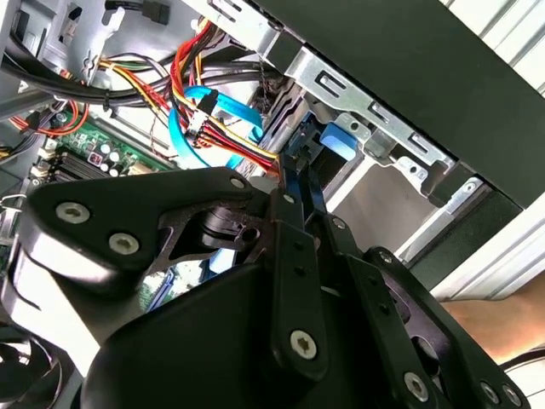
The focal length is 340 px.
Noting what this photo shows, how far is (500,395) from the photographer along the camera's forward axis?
0.079 m

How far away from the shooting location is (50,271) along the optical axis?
0.066 metres

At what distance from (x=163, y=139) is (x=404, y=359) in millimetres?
286

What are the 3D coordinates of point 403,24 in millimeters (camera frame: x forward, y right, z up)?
(116, 46, 62)

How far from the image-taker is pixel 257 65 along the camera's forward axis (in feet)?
0.727

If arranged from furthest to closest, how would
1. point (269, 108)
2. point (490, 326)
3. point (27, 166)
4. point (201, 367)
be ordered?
point (490, 326) > point (27, 166) > point (269, 108) > point (201, 367)

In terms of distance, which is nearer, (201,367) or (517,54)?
(201,367)

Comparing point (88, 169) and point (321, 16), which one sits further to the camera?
point (88, 169)

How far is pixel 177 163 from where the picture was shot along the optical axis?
32.0 centimetres

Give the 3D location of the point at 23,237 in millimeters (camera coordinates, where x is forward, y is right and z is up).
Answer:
(67, -50, -7)

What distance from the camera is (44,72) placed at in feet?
0.688

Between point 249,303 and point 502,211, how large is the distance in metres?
0.133

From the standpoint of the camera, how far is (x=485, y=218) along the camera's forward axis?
0.152 meters

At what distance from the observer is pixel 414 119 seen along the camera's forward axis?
132 millimetres

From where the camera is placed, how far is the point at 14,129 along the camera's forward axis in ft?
1.001

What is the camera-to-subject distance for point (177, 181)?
3.80 inches

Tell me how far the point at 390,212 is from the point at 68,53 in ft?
0.793

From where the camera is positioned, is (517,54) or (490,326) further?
(490,326)

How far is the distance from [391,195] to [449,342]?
0.496 feet

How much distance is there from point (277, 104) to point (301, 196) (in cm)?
12.3

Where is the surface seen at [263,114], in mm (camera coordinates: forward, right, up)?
(246, -6, 64)

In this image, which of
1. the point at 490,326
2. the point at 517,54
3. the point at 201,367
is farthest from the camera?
the point at 490,326
